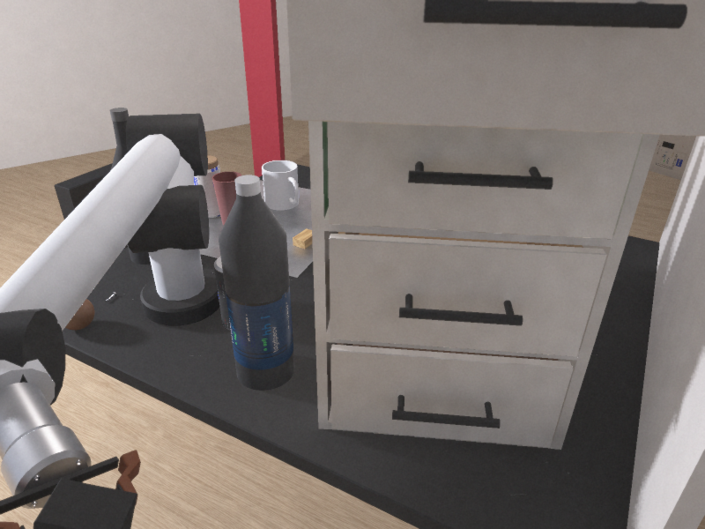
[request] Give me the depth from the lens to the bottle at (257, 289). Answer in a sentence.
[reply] The bottle at (257, 289) lies at roughly 69.1 cm from the camera.
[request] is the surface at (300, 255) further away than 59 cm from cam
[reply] yep
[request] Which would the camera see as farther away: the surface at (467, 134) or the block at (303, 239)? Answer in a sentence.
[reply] Seen from the camera, of the surface at (467, 134) and the block at (303, 239) the further one is the block at (303, 239).
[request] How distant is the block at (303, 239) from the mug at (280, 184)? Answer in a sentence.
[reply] Measured in 3D, the distance from the mug at (280, 184) to the block at (303, 239) is 20.2 cm.
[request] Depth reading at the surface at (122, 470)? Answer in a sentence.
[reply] Measured from the camera, the surface at (122, 470) is 49.9 cm away.
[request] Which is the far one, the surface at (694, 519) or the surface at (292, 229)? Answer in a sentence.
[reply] Of the surface at (694, 519) and the surface at (292, 229), the one with the larger depth is the surface at (292, 229).
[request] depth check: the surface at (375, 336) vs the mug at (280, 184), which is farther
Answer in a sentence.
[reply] Of the surface at (375, 336) and the mug at (280, 184), the camera is farther from the mug at (280, 184).
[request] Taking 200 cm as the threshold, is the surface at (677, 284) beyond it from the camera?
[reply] nope
